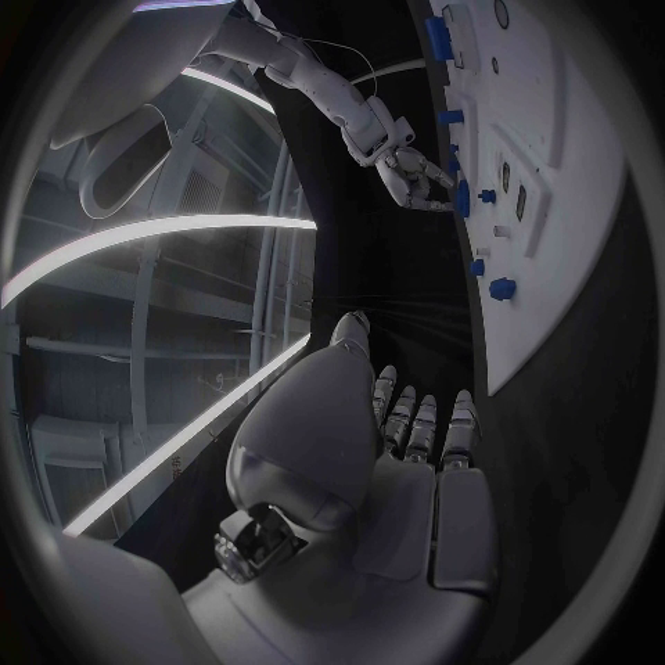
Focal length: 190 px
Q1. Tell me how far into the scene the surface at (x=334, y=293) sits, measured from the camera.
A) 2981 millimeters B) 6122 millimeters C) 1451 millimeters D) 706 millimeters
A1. C) 1451 millimeters

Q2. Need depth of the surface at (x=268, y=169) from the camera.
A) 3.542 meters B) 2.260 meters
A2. B) 2.260 meters

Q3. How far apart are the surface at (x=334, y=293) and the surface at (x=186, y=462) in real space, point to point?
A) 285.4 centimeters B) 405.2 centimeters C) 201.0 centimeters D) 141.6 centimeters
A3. C) 201.0 centimeters

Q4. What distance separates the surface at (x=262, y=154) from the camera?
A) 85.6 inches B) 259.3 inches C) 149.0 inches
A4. A) 85.6 inches

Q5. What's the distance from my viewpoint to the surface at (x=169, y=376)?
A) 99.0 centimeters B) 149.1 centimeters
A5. B) 149.1 centimeters

